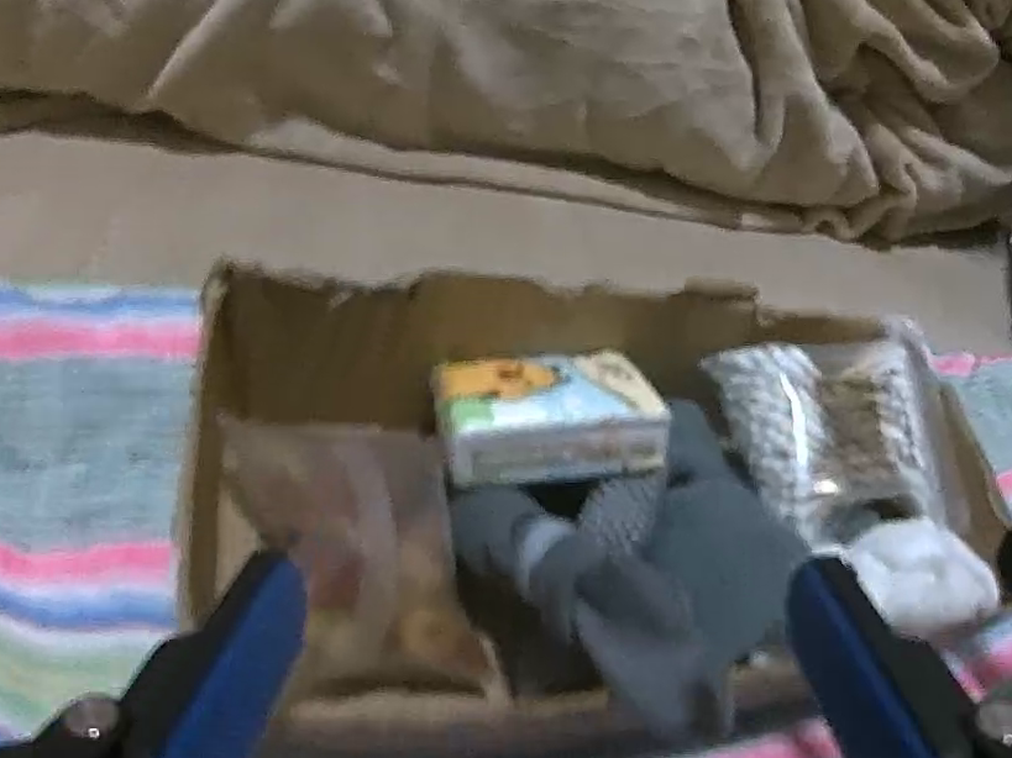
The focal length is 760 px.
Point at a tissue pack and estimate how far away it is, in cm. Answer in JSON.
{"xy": [546, 417], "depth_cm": 21.0}
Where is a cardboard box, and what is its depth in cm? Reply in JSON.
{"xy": [324, 325], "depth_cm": 21.8}
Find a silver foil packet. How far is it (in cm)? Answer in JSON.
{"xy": [830, 424], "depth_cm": 23.7}
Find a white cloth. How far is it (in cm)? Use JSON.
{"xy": [917, 574], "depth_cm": 20.7}
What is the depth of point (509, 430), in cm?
20.7
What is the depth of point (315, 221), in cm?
35.8
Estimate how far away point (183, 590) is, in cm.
14.1
